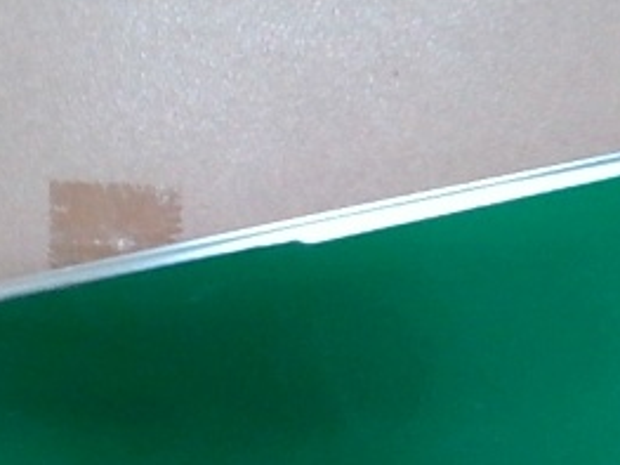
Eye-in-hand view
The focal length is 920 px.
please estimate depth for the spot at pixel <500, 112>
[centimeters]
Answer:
around 21 cm
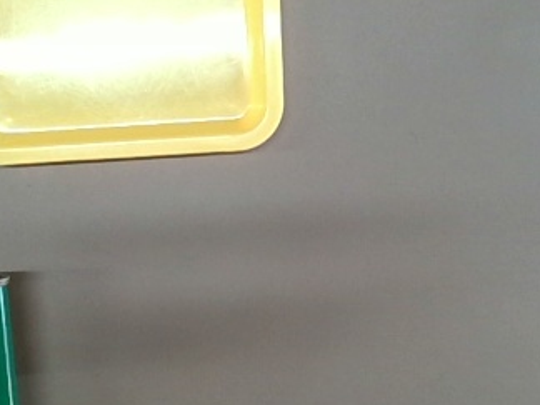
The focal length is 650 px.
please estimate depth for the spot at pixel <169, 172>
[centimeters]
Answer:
around 54 cm
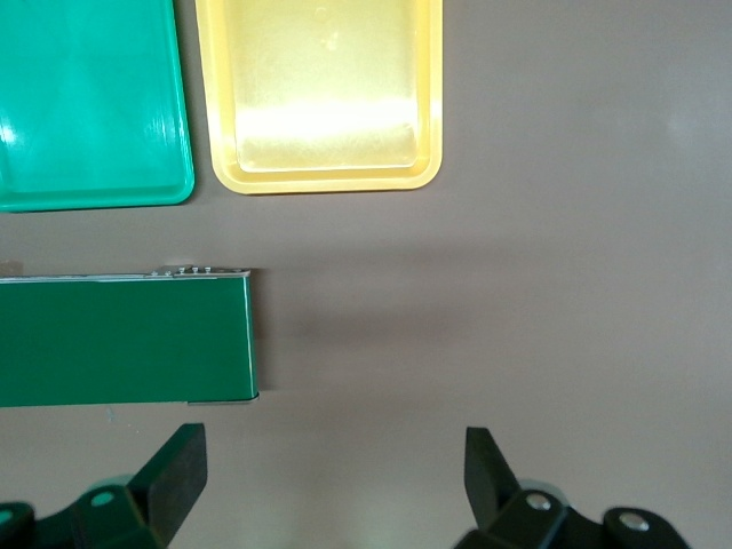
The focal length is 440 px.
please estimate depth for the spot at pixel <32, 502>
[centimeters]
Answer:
around 62 cm
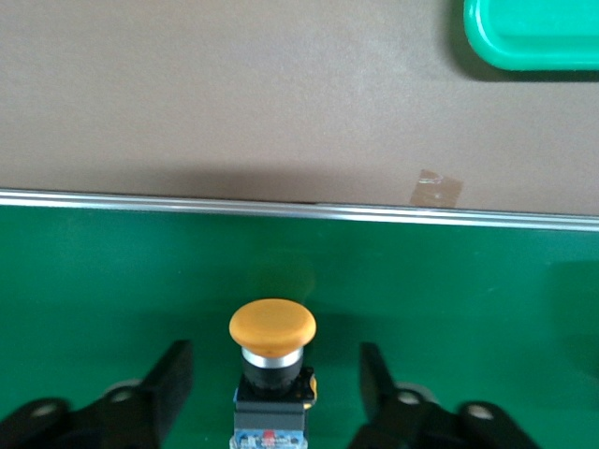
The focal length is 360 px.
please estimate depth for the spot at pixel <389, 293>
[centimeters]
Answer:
around 18 cm
